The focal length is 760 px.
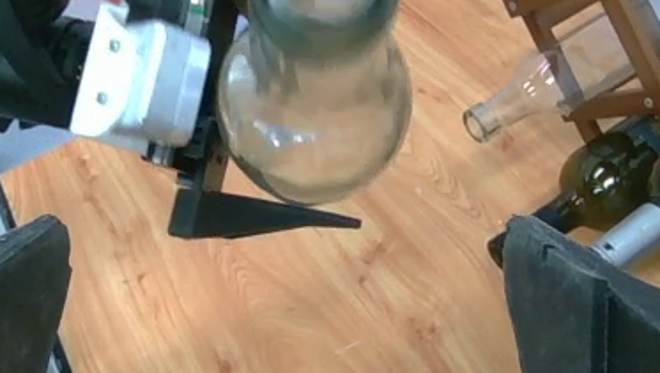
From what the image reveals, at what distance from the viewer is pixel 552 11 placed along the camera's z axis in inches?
25.04

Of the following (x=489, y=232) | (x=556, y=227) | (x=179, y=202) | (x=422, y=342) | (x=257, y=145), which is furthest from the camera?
(x=489, y=232)

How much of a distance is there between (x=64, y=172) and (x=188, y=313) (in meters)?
0.242

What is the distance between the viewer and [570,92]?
1.975ft

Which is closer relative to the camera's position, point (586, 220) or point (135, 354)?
point (586, 220)

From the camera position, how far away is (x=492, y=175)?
74.3 centimetres

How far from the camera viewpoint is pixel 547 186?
73.0cm

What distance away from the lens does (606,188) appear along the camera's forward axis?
0.600 m

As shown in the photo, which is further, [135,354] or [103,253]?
[103,253]

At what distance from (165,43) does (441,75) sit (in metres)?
0.595

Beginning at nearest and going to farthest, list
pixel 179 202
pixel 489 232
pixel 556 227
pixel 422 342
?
pixel 179 202, pixel 556 227, pixel 422 342, pixel 489 232

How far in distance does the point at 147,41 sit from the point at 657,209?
1.209 feet

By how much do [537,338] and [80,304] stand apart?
644 millimetres

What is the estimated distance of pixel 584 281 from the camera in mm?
108

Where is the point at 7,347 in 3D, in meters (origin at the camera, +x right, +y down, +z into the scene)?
(-0.051, 0.025, 0.120)

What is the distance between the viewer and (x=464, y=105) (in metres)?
0.805

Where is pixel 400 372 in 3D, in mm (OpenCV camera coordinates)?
(57, 150, 633)

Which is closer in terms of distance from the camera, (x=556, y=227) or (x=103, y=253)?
(x=556, y=227)

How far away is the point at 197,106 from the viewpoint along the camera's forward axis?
0.284m

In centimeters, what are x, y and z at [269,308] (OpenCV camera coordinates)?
(-5.4, 10.7, 68.4)

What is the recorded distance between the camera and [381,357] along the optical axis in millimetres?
643

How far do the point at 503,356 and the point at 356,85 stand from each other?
16.80 inches

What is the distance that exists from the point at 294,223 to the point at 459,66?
51.4 cm
